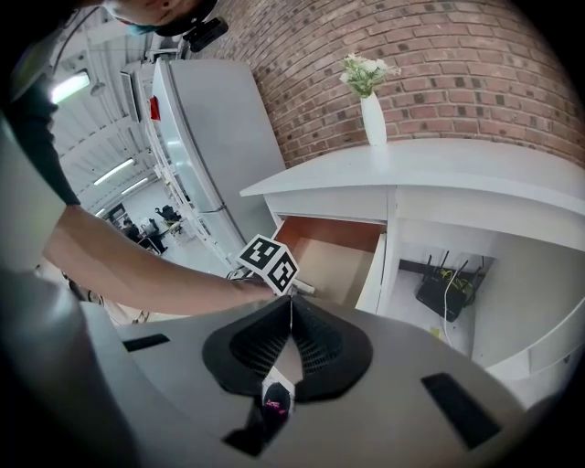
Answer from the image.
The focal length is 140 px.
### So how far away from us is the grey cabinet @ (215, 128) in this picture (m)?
0.528 metres

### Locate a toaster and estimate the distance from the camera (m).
Can't see any toaster

